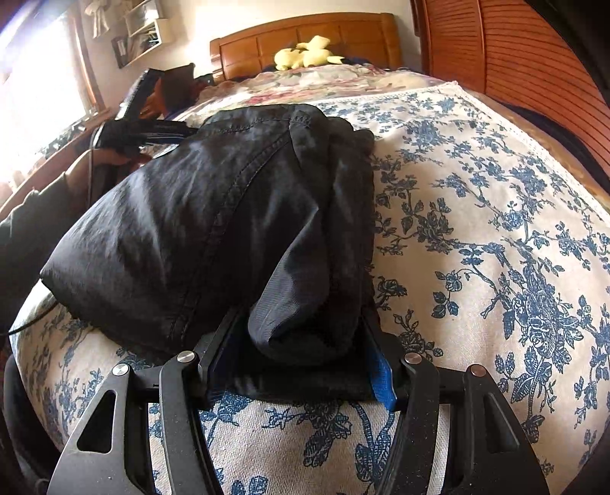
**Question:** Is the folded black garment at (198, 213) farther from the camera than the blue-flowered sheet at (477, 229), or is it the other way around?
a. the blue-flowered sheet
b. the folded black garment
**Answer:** a

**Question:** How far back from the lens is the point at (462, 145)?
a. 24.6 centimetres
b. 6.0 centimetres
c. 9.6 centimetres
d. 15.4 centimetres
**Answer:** a

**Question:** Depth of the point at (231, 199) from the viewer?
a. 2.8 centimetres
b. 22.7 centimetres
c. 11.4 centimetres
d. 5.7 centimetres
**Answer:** c

